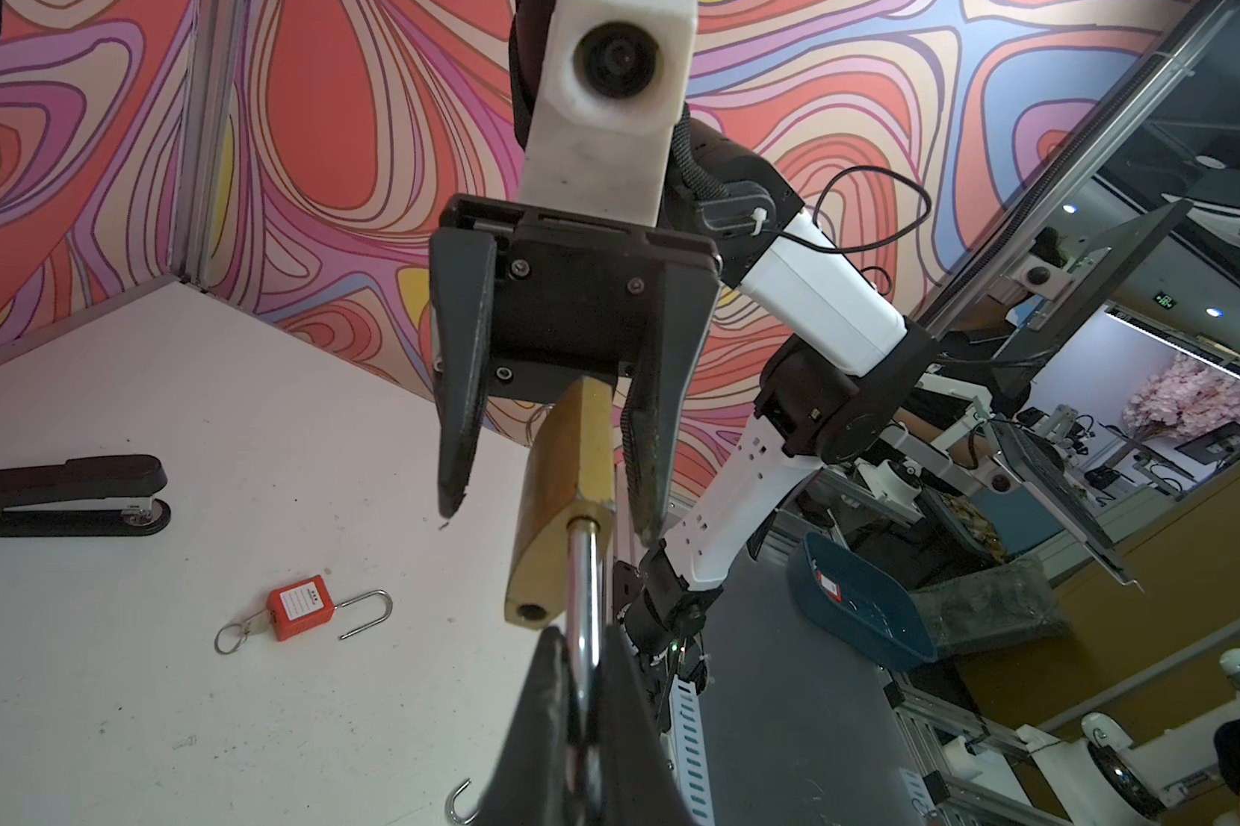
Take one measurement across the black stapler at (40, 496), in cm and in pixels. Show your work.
True size ≈ 5.9 cm
Opposite edges: (40, 466), (40, 536)
Size in the image = 536 - 466 = 70 px
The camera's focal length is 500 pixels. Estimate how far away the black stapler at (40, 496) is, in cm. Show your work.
Depth = focal length · true size / size in the image = 500 · 5.9 / 70 = 42.1 cm
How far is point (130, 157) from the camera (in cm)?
61.2
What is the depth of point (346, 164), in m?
0.701
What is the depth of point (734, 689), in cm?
65.5
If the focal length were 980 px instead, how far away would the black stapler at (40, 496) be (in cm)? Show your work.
Depth = focal length · true size / size in the image = 980 · 5.9 / 70 = 82.6 cm
